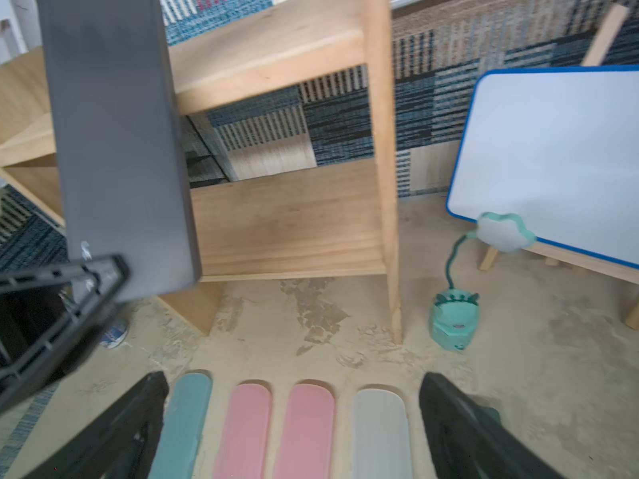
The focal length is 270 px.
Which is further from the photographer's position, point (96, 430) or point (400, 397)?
point (400, 397)

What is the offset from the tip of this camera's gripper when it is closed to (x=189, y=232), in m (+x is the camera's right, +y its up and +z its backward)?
(-0.074, 0.054, -0.069)

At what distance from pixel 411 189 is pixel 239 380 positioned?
1.814ft

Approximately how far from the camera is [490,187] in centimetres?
45.5

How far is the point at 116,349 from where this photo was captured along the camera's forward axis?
0.58 meters

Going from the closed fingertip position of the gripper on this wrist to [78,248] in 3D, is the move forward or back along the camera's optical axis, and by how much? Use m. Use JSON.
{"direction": "forward", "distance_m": 0.054}

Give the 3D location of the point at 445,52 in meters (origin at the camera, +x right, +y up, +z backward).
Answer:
(0.215, 0.303, -0.490)

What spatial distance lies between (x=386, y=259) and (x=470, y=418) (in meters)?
0.23

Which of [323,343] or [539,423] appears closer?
[539,423]

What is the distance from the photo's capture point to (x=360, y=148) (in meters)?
0.64

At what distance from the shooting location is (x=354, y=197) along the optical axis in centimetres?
40.1

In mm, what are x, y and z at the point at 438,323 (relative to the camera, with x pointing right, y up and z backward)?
(173, -116, -420)

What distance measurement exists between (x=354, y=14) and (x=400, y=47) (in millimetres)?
380

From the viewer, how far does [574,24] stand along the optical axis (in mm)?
453

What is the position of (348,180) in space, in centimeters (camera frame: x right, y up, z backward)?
(4.3, 8.6, -42.8)

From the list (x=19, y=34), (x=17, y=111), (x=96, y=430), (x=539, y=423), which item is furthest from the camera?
(x=19, y=34)

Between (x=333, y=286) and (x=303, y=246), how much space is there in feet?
0.75

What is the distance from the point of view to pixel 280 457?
405 millimetres

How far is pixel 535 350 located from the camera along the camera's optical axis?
431 millimetres

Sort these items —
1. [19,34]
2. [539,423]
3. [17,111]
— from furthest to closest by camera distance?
[19,34] > [539,423] > [17,111]

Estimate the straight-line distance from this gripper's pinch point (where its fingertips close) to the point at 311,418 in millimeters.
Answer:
394

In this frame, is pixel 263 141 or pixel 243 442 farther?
pixel 263 141

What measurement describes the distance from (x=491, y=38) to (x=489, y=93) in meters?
0.14

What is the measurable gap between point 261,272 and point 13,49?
58.5cm

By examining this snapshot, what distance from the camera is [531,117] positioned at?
1.288 ft

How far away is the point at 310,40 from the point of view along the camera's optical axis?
169 mm

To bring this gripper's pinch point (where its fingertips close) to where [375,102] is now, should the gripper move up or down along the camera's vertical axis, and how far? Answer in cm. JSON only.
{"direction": "up", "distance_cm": 13.3}
